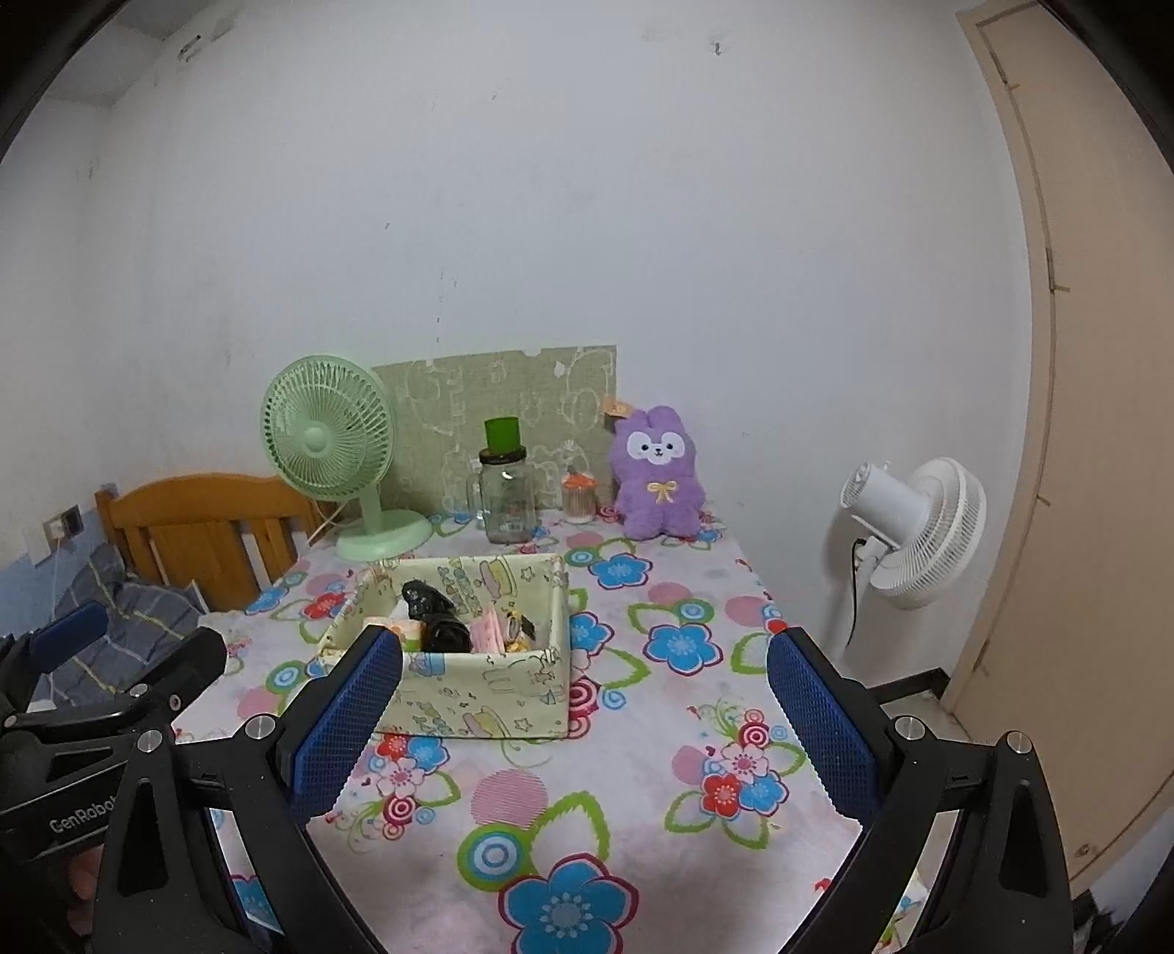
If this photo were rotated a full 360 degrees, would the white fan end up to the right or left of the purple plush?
Right.
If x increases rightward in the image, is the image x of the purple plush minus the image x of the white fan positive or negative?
Negative.
